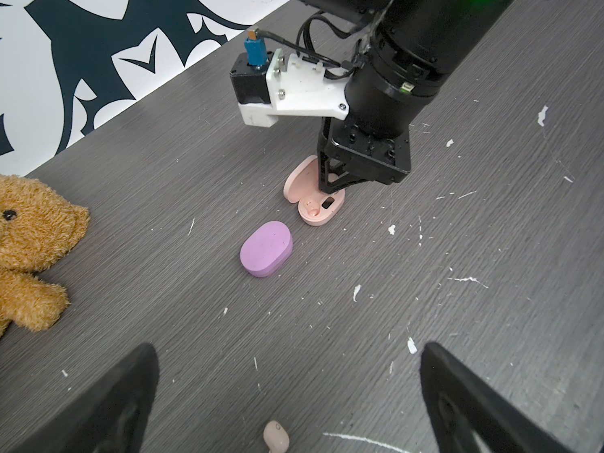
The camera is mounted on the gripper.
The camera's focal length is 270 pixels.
camera frame: the location of the shut purple case at 266,249 relative to the loose earbud at 276,433, as left/right, up/down, forward/back distances? Measure in cm. Use signs: + is right and up and forward. Format: JSON Answer: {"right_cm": -1.2, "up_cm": 12.4, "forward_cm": 7.0}
Can you confirm whether the shut purple case at 266,249 is wider than 9.4 centimetres? Format: JSON Answer: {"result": false}
